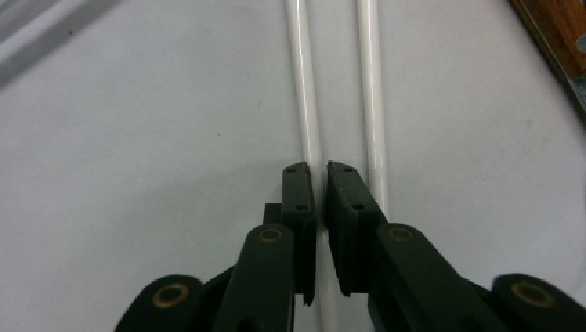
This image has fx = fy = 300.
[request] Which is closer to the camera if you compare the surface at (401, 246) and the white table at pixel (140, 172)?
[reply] the surface at (401, 246)
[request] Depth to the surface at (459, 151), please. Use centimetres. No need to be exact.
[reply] approx. 11 centimetres
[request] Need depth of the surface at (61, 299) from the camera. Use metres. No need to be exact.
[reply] approx. 0.11 metres
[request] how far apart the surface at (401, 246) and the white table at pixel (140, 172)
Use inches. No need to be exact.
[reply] approx. 4 inches
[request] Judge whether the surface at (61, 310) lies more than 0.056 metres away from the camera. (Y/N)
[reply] Y
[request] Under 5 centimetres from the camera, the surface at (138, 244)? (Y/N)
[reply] N
